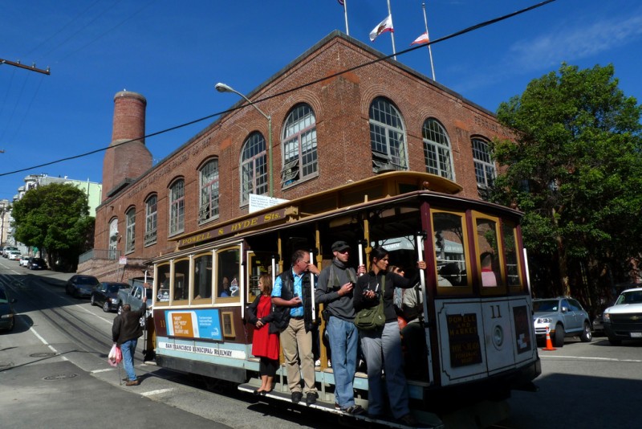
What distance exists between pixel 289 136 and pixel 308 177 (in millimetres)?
2756

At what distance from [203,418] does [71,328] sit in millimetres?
13286

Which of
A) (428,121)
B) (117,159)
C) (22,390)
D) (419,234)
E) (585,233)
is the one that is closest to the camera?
(419,234)

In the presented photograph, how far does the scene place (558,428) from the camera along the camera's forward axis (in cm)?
581

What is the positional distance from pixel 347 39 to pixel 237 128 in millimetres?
8435

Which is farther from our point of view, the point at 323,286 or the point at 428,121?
the point at 428,121

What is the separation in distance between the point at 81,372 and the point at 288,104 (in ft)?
44.1

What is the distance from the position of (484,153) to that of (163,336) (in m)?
21.0

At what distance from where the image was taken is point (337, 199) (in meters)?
6.86

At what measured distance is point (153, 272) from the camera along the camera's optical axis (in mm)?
10492

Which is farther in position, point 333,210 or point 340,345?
point 333,210

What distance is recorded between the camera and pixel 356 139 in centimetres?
1744

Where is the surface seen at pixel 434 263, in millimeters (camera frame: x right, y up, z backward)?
(1290, -552, -5125)

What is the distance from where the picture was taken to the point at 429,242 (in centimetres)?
516

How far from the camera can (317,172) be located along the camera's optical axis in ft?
59.3

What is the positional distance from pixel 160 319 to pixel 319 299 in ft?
18.9

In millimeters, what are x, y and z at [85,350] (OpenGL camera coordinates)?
(-7109, -4105, -13617)

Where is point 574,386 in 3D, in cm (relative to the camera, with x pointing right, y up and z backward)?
(454, -307, -809)

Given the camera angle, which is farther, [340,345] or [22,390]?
[22,390]

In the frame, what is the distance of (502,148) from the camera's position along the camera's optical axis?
2027 cm

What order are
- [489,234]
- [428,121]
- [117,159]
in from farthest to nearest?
1. [117,159]
2. [428,121]
3. [489,234]

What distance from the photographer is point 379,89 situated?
19078 mm

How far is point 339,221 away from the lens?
22.1ft
